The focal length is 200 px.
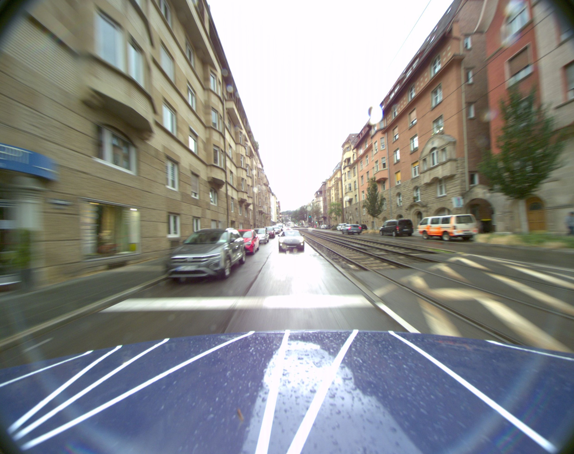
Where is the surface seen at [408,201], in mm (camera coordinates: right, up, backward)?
(16373, 3802, -27302)

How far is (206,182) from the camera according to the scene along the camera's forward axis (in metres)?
16.6

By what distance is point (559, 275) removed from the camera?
5407mm

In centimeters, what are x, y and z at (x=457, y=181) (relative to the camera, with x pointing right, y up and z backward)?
(1627, 456, -1937)

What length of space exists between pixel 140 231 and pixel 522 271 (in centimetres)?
1380

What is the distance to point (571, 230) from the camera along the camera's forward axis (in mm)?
10898

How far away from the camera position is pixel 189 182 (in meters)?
13.6

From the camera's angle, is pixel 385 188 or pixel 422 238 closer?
pixel 422 238

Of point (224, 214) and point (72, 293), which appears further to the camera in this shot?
point (224, 214)

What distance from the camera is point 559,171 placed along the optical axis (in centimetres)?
1209

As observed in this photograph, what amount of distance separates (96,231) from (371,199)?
29444 mm

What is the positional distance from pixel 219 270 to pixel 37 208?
497cm

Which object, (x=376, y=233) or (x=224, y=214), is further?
(x=376, y=233)

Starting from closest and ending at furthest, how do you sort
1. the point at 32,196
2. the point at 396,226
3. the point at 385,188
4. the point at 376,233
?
the point at 32,196
the point at 396,226
the point at 376,233
the point at 385,188

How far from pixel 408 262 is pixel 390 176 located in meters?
27.4

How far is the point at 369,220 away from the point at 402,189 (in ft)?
40.0

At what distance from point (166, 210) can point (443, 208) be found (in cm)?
2598

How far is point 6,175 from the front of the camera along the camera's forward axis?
175 inches

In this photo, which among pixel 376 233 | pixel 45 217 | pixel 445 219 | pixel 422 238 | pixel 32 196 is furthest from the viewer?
pixel 376 233

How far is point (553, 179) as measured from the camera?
12.4 meters

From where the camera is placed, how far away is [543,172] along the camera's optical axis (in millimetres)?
10390

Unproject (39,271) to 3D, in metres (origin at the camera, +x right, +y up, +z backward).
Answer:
(-6.53, -1.10, -5.30)

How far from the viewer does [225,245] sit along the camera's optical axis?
691cm
